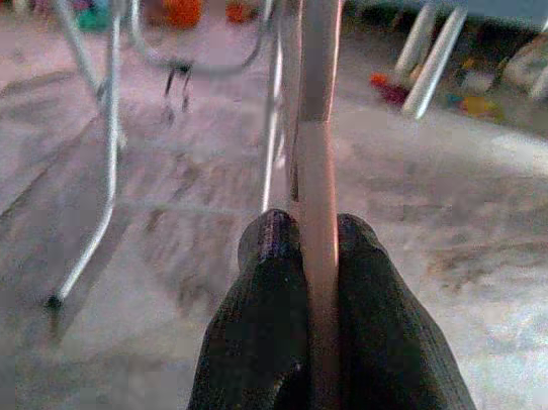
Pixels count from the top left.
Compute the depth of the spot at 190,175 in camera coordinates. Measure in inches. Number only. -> 47.8
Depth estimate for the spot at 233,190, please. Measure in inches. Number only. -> 47.0
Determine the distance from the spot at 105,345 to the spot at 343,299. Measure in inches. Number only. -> 34.6
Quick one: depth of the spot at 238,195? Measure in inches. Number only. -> 46.5
